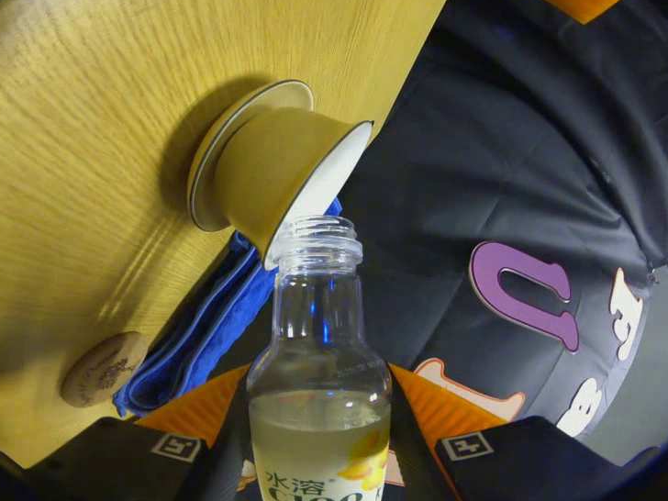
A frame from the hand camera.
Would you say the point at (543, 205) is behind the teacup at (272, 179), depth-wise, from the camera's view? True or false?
true
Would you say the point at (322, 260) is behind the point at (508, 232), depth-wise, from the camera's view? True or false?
false
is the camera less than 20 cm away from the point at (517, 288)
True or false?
false
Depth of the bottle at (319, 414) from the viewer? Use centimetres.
The camera is separated from the bottle at (319, 414) by 8.8 cm.
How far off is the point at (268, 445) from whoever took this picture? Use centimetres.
The point at (268, 445) lies at roughly 8.6 cm from the camera.
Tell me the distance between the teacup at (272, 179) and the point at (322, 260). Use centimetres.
As the crow flies, the teacup at (272, 179) to the point at (322, 260) is 3.8 cm.
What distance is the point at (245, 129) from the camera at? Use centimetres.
The point at (245, 129) has a depth from the camera of 10.6 cm.
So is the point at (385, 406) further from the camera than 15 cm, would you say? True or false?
false
